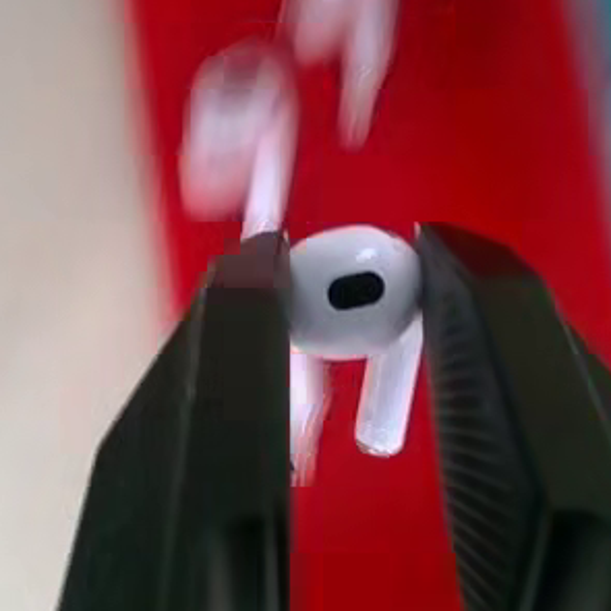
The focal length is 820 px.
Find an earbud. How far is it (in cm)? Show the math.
Position in the image: (338, 11)
Endpoints: (282, 14), (393, 24)
Apparent span = √((393 - 282)² + (24 - 14)²) = 111 px
Real span ≈ 2.2 cm
Depth = focal length · real span / apparent span = 820 · 2.2 / 111 = 16.3 cm
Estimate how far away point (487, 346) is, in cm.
7.0
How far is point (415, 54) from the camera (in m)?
0.165
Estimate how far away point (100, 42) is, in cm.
15.8
